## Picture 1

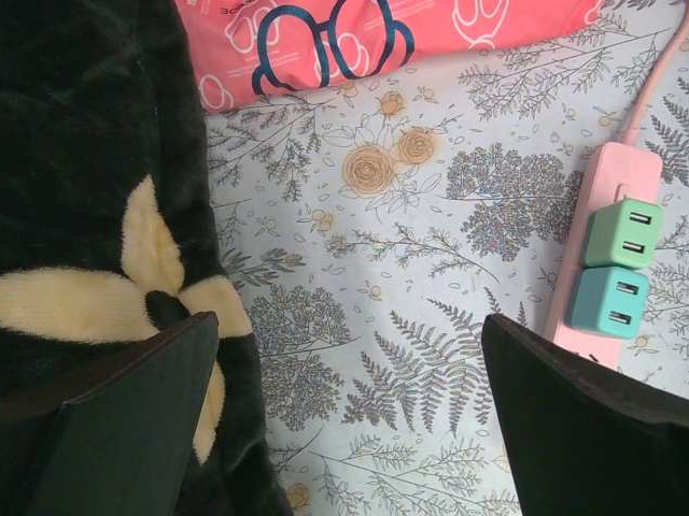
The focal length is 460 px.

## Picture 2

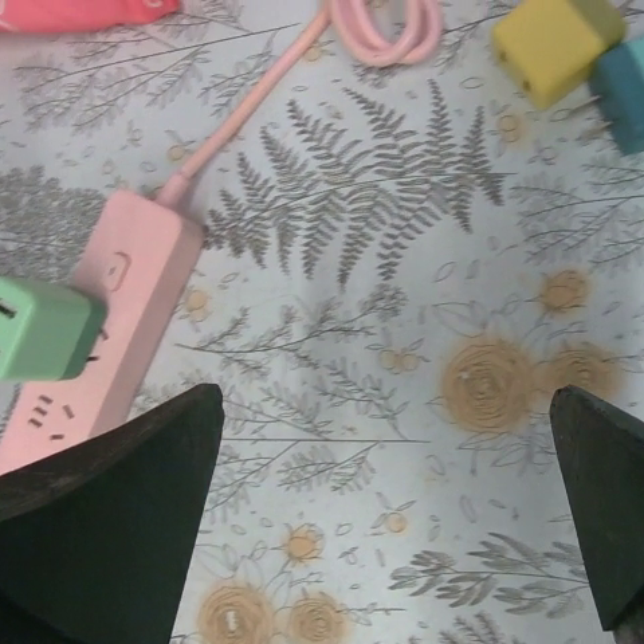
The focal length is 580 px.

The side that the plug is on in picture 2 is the left.
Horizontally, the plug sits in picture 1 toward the right.
